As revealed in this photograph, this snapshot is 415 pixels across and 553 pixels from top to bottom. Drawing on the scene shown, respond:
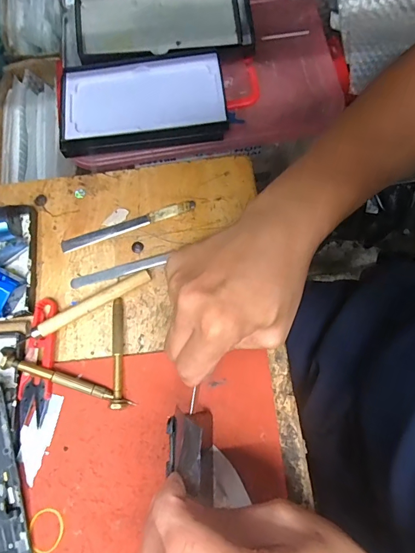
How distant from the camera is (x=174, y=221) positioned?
36.0cm

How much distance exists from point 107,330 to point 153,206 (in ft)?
0.408

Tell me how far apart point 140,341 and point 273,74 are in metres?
0.342

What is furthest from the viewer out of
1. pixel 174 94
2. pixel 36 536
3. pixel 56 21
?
pixel 56 21

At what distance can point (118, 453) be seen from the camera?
0.301 metres

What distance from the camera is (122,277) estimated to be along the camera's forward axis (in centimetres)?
34.1

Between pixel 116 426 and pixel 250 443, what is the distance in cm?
10.7

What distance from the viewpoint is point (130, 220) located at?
0.362 meters

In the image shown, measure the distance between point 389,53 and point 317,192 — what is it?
301mm

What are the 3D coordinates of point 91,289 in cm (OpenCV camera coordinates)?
(-10.4, 1.2, 34.3)

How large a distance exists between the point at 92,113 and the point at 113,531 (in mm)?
383

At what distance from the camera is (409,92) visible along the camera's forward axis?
0.279m

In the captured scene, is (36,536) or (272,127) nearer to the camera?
(36,536)

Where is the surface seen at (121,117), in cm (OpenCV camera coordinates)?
(-8.9, -16.4, 39.8)

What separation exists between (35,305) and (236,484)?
22.1 centimetres

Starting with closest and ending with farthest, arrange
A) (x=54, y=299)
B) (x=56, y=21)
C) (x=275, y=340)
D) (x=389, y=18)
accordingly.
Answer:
(x=275, y=340) < (x=54, y=299) < (x=389, y=18) < (x=56, y=21)

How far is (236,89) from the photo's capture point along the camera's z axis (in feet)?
1.412

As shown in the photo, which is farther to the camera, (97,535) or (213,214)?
(213,214)

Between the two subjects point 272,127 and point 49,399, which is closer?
point 49,399

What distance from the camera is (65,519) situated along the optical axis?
291 millimetres

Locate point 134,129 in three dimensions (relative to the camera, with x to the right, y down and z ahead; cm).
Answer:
(-7.4, -14.9, 39.0)

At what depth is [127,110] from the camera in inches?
15.78

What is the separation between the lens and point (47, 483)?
11.70 inches
